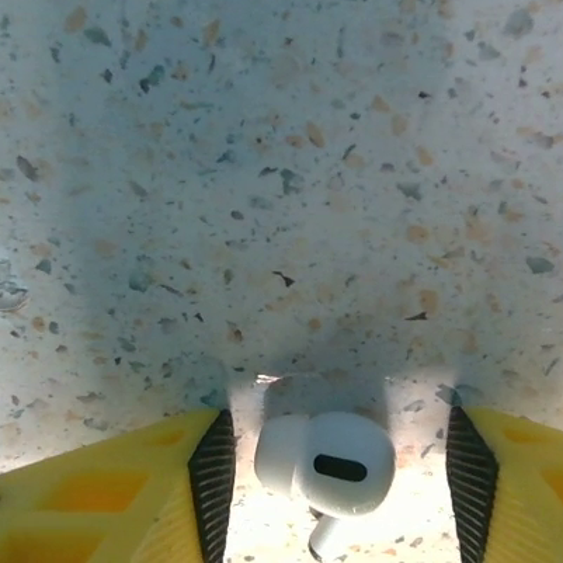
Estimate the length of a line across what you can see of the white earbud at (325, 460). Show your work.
True size ≈ 1.8 cm
Opposite edges: (294, 416), (363, 514)
Apparent size = sqrt((363 - 294)^2 + (514 - 416)^2) = 120 px
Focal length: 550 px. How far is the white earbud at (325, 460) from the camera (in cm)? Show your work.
Depth = focal length * true size / apparent size = 550 * 1.8 / 120 = 8.2 cm
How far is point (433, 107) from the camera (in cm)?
7.4
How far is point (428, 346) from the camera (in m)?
0.09
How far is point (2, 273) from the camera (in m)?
0.08
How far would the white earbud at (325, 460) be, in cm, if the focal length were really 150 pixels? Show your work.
Depth = focal length * true size / apparent size = 150 * 1.8 / 120 = 2.2 cm
